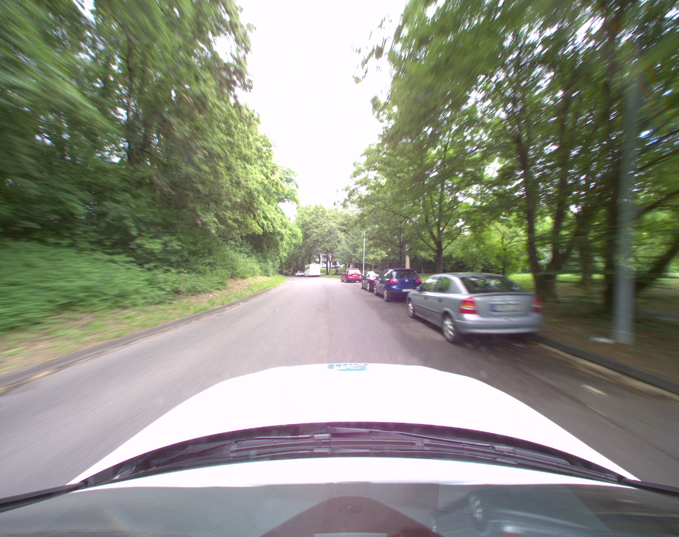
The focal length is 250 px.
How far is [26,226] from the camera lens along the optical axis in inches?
314

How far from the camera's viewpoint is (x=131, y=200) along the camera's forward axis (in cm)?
885

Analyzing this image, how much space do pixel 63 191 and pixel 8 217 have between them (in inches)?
55.9

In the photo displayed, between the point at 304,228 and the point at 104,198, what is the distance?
150 feet

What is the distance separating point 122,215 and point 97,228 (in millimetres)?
1223

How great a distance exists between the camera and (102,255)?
856 centimetres

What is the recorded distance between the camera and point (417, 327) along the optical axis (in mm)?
6559

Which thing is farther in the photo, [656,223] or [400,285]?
[656,223]

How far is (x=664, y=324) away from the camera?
5405mm

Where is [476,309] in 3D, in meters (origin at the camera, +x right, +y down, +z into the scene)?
(2.48, 0.78, 4.76)

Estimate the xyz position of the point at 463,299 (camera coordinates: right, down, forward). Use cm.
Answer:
(223, 59, 477)

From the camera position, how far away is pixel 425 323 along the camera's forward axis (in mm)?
6912

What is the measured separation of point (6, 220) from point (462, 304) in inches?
471

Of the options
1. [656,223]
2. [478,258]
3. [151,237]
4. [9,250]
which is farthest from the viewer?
[478,258]

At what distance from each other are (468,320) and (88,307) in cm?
873

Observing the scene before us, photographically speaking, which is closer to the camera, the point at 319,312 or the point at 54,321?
the point at 54,321

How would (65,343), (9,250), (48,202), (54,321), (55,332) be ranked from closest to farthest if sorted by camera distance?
(65,343) < (55,332) < (54,321) < (9,250) < (48,202)

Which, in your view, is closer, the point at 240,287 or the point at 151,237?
the point at 151,237

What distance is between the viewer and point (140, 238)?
965cm

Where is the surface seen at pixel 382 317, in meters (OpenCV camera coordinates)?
(1.20, 1.55, 7.91)

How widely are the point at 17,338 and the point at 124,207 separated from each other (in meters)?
6.67

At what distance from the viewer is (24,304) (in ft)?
16.2

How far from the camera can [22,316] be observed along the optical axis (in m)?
4.70
